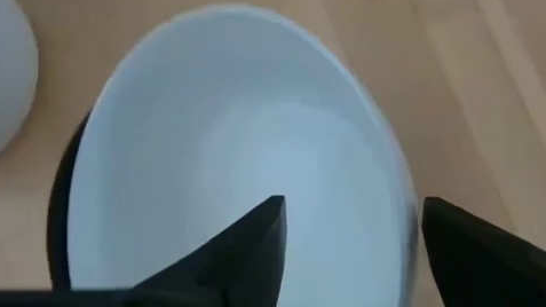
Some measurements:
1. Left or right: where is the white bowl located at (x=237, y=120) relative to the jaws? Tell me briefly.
From what I can see, left.
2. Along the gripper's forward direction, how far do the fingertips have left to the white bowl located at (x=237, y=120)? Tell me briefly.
Something like 62 millimeters.
